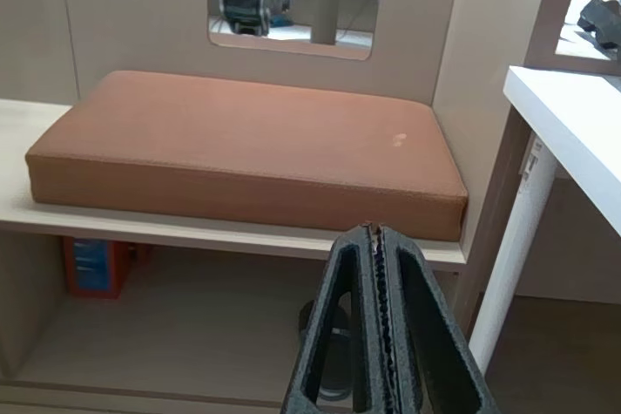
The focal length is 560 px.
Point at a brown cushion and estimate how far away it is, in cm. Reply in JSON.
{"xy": [194, 146], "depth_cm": 88.5}
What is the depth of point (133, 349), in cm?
112.8
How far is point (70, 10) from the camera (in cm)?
110.2
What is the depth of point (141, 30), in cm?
112.5
